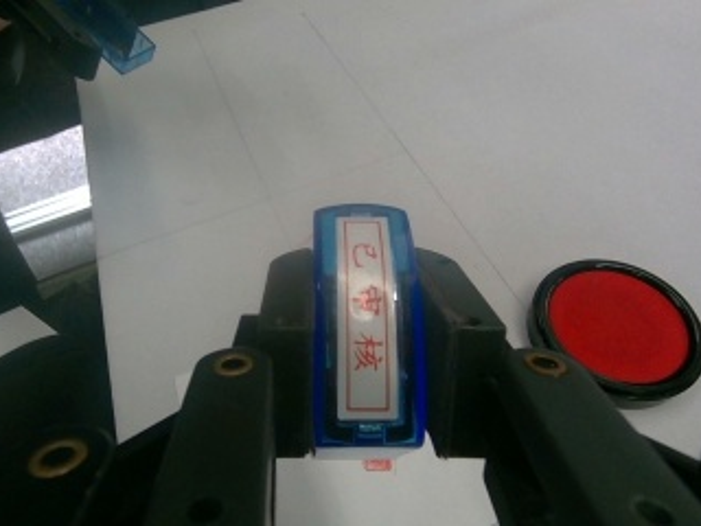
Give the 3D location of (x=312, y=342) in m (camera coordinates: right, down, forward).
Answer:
(-0.006, 0.013, 0.078)

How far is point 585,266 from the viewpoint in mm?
234

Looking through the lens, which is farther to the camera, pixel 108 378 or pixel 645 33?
pixel 645 33

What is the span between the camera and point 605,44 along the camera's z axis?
35.7 cm

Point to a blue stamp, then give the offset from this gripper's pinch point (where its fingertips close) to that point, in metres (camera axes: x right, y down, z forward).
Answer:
(369, 329), offset (0.003, 0.006, -0.024)

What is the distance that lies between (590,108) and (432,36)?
0.438 feet

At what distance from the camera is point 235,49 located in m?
0.39

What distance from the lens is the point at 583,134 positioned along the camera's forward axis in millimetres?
305

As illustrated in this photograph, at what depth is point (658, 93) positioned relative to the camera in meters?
0.32

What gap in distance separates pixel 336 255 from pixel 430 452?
0.14 m

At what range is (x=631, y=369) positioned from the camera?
20.5 cm

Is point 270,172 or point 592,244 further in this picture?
point 270,172

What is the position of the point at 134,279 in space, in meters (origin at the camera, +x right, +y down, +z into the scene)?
(-0.121, 0.009, 0.259)

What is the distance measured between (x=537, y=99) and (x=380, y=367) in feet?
0.97

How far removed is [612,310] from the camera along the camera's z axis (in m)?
0.22

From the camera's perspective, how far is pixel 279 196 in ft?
0.95

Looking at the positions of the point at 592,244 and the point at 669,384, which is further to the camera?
the point at 592,244

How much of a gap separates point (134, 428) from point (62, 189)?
129.6 centimetres
